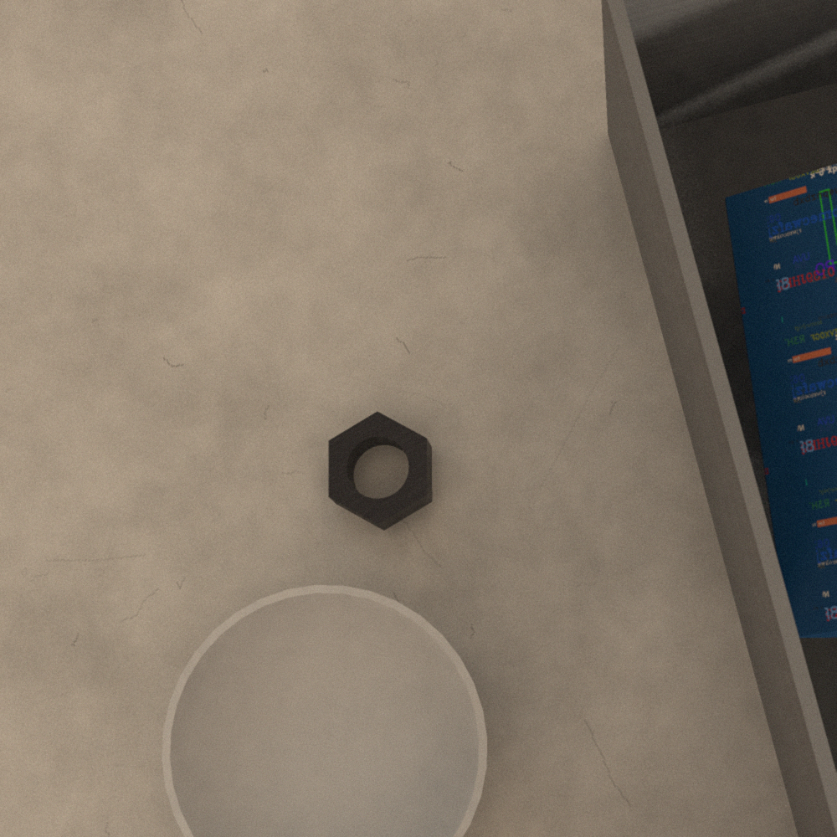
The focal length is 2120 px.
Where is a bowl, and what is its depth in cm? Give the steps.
Pixel: (325, 723)
Opposite edges: (167, 711), (482, 711)
Apparent span = 482 − 167 = 315 px
Physical span ≈ 11.7 cm
Depth = focal length × physical span / apparent span = 2120 × 11.7 / 315 = 78.7 cm
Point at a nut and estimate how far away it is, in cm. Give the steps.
Pixel: (369, 439)
Opposite edges: (332, 499), (428, 442)
Apparent span = √((428 − 332)² + (499 − 442)²) = 112 px
Physical span ≈ 4.4 cm
Depth = focal length × physical span / apparent span = 2120 × 4.4 / 112 = 83.3 cm
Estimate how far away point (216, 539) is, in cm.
84.3
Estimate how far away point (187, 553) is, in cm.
84.4
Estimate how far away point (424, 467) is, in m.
0.82
